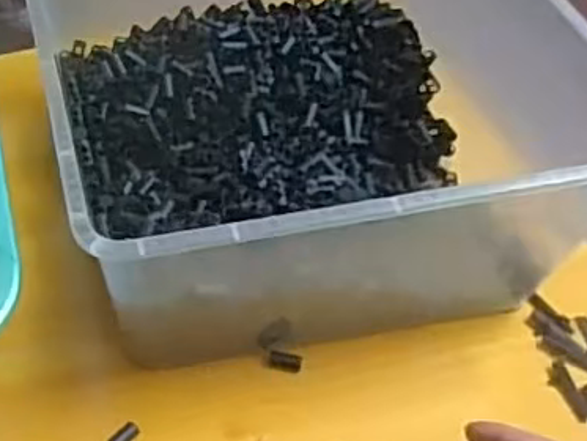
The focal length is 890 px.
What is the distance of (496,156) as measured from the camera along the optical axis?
63.9cm

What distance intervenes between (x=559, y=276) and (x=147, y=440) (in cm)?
27.0

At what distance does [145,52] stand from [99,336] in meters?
0.213

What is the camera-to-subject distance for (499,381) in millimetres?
548

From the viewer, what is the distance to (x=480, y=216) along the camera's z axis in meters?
0.593

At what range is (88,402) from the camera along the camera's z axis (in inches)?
19.74

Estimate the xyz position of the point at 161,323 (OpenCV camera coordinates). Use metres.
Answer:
(-0.069, 0.054, 0.467)

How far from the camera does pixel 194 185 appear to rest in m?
0.550

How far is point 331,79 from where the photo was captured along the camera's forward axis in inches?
25.54

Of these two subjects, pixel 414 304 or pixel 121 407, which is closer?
pixel 121 407

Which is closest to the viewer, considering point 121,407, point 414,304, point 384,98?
point 121,407

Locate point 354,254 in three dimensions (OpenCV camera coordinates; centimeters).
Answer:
(3.0, 1.9, 51.8)

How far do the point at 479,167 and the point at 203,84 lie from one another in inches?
7.52

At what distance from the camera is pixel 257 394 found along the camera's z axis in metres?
0.521

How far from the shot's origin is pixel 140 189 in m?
0.547

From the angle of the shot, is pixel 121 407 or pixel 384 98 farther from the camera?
pixel 384 98

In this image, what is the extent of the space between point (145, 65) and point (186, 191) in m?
0.120

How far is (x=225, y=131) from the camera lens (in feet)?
1.938

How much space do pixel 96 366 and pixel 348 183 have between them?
20.1 cm

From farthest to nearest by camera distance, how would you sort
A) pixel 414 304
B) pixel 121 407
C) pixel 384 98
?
pixel 384 98 > pixel 414 304 > pixel 121 407

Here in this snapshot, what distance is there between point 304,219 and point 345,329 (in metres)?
0.124

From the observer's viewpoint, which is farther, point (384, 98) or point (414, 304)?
point (384, 98)

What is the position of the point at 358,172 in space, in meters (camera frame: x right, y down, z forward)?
(0.038, -0.031, 0.612)
